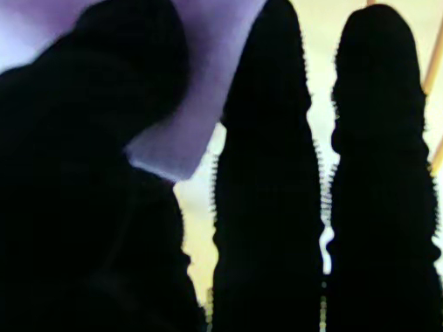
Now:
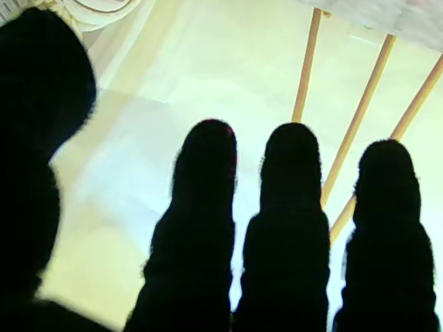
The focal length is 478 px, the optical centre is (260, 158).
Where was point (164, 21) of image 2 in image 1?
out of view
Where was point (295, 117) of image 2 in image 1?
hidden
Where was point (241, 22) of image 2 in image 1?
out of view
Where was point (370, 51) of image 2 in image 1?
out of view
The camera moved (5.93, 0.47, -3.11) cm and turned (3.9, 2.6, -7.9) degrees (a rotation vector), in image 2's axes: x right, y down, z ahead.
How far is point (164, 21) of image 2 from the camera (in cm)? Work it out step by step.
In image 1: out of view, so can't triangulate
Depth ≈ 65.4 cm
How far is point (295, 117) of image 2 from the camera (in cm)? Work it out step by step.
In image 1: hidden, so can't triangulate
Depth ≈ 58.7 cm
